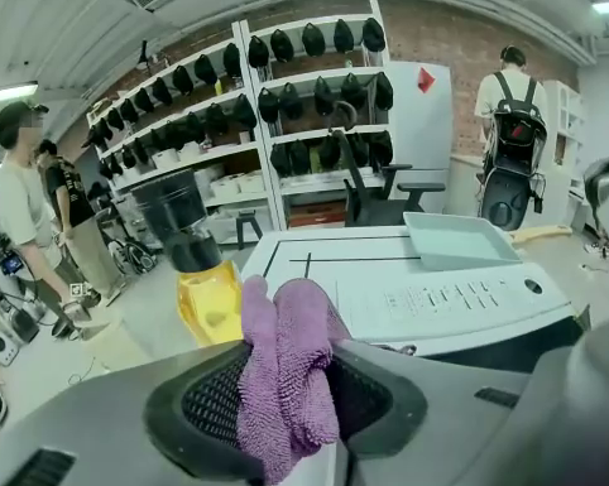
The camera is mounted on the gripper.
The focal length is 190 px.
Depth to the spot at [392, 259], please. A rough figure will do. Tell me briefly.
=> Somewhere near 13 inches.
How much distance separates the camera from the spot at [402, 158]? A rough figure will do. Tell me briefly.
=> That's 56 inches.
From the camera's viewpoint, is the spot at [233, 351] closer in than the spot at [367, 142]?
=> Yes
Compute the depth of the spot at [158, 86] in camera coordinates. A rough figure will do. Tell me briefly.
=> Approximately 42 inches.
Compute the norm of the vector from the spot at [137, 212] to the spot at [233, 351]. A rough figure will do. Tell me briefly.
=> It's about 101 inches.
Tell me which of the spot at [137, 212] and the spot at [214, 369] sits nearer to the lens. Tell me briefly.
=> The spot at [214, 369], it seems.
